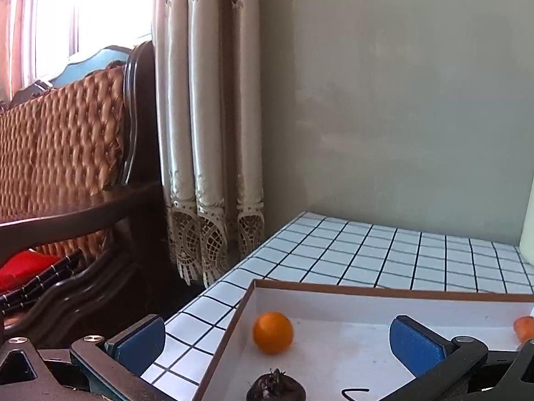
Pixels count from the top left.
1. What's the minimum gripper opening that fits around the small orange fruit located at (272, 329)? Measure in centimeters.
4 centimeters.
